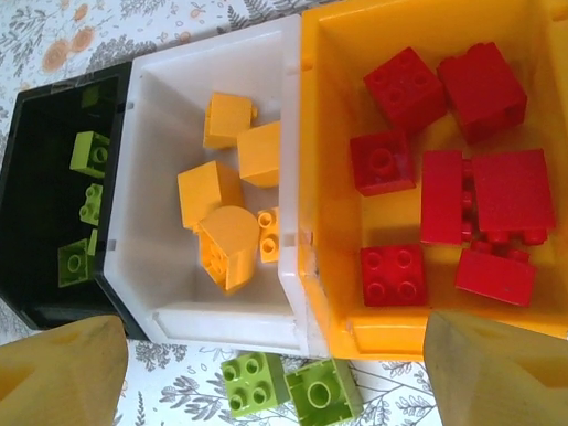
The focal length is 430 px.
> Between saying the orange-yellow bin at <432, 4> is on the photo's right and saying it is on the photo's left, which is accurate, the second or the first?
the first
> If you counted objects on each side of the photo's vertical midline, which side's count, left or right, would leave out the white bin at <162, 236>?
right
> Because of the black bin at <8, 236>, which side of the frame is the safe lane, right or left?
right
